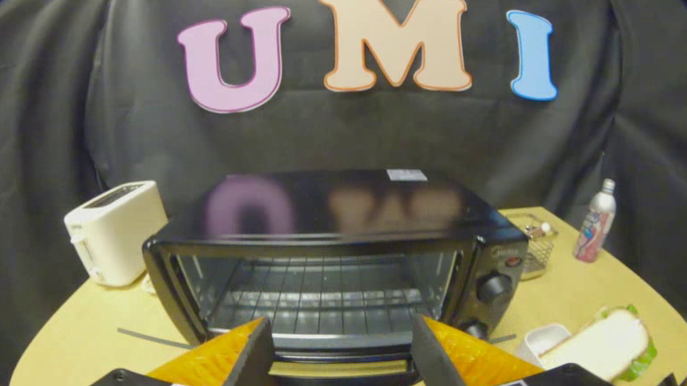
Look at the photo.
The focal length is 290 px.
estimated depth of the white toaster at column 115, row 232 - 36 cm
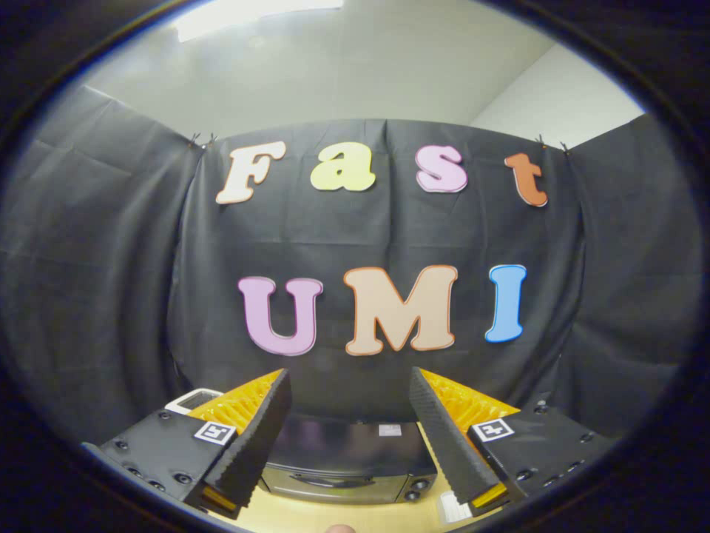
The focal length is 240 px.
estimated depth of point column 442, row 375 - 70 cm
